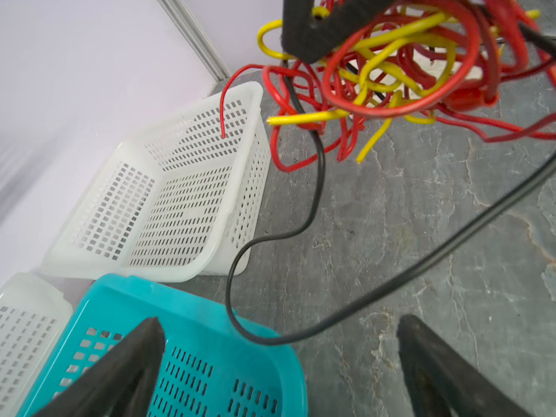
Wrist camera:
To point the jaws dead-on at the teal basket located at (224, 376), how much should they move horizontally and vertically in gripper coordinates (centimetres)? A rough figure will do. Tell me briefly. Move the gripper 5 centimetres left and 19 centimetres down.
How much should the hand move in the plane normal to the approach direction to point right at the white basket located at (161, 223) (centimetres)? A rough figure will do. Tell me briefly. The gripper should go 20 centimetres left and 17 centimetres down.
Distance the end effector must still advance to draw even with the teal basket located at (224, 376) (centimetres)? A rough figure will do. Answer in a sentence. The gripper's remaining advance to be level with the teal basket located at (224, 376) is 9 centimetres.
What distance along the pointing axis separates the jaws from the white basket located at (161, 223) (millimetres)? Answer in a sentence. Projected onto the approach axis, the distance from the fingertips to the white basket located at (161, 223) comes to 327 millimetres.
